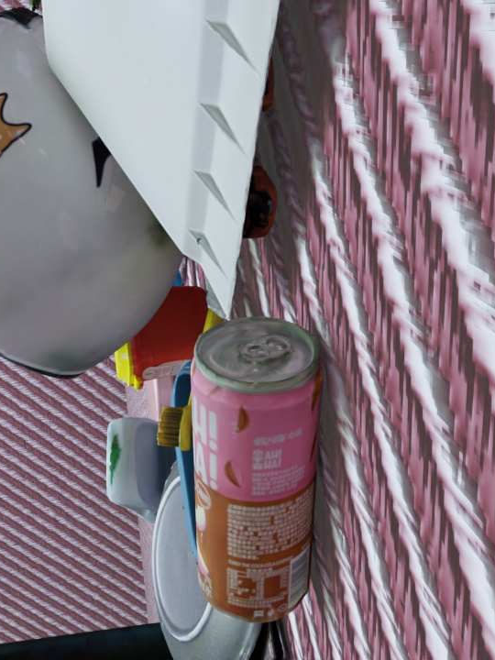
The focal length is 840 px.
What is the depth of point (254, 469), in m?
0.368
